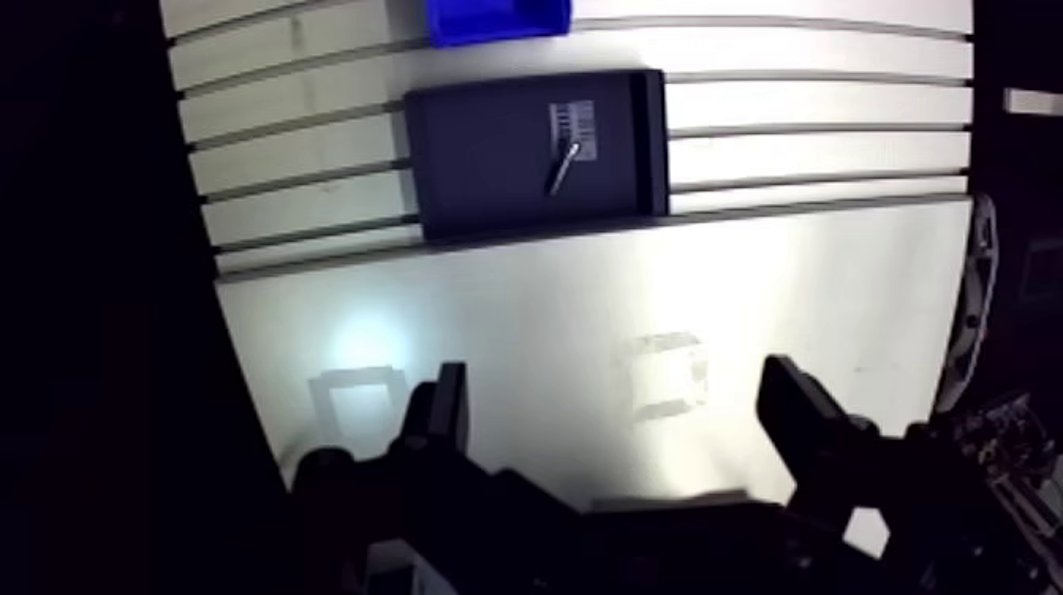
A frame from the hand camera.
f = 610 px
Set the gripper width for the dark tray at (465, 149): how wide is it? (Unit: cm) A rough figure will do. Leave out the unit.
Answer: 13
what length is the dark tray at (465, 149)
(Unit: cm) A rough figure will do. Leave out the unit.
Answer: 21
